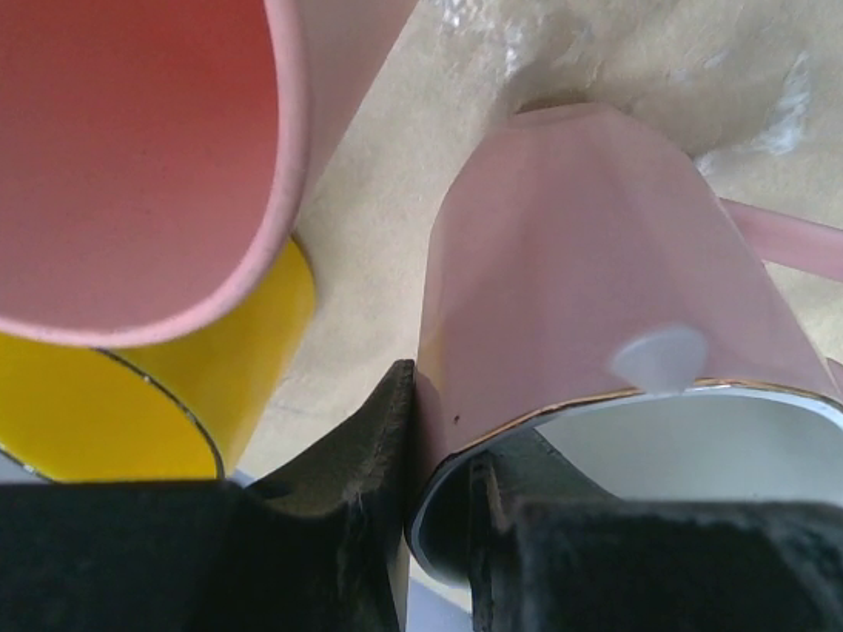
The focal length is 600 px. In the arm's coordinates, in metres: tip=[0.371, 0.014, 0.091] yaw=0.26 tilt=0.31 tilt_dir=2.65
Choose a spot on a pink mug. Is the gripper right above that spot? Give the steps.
Pink mug: at (595, 284)
Where the gripper would land: (505, 218)
Gap right in the picture ~ 0.032 m
Gap up in the picture ~ 0.046 m (as if seen from straight overhead; perspective puts the point's pixel below the landing spot)
Picture right, in the arm's axes = (cos(yaw), sin(yaw)) = (cos(0.26), sin(0.26)) = (0.966, 0.257)
Picture up, in the arm's axes = (-sin(yaw), cos(yaw)) = (-0.257, 0.966)
Move = gap right * picture right + gap up * picture up = 0.032 * (0.966, 0.257) + 0.046 * (-0.257, 0.966) = (0.019, 0.053) m
Goal = tip + move = (0.371, 0.014) + (0.019, 0.053) = (0.390, 0.067) m
Length of the move = sqrt(0.019**2 + 0.053**2) = 0.056 m
Lined up (within 0.02 m)? 0.056 >= 0.02, so no
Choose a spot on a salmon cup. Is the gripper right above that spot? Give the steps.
Salmon cup: at (119, 99)
Where the gripper would land: (505, 218)
Gap right in the picture ~ -0.063 m
Gap up in the picture ~ 0.065 m
Picture right, in the arm's axes = (cos(yaw), sin(yaw)) = (cos(0.26), sin(0.26)) = (0.966, 0.257)
Picture up, in the arm's axes = (-sin(yaw), cos(yaw)) = (-0.257, 0.966)
Move = gap right * picture right + gap up * picture up = -0.063 * (0.966, 0.257) + 0.065 * (-0.257, 0.966) = (-0.078, 0.047) m
Goal = tip + move = (0.371, 0.014) + (-0.078, 0.047) = (0.293, 0.061) m
Length of the move = sqrt((-0.078)**2 + 0.047**2) = 0.091 m
Lined up (within 0.02 m)? 0.091 >= 0.02, so no
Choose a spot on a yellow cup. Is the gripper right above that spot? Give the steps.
Yellow cup: at (119, 392)
Where the gripper would land: (505, 218)
Gap right in the picture ~ -0.137 m
Gap up in the picture ~ -0.065 m
Picture right, in the arm's axes = (cos(yaw), sin(yaw)) = (cos(0.26), sin(0.26)) = (0.966, 0.257)
Picture up, in the arm's axes = (-sin(yaw), cos(yaw)) = (-0.257, 0.966)
Move = gap right * picture right + gap up * picture up = -0.137 * (0.966, 0.257) + (-0.065) * (-0.257, 0.966) = (-0.116, -0.098) m
Goal = tip + move = (0.371, 0.014) + (-0.116, -0.098) = (0.255, -0.084) m
Length of the move = sqrt((-0.116)**2 + (-0.098)**2) = 0.152 m
Lined up (within 0.02 m)? 0.152 >= 0.02, so no
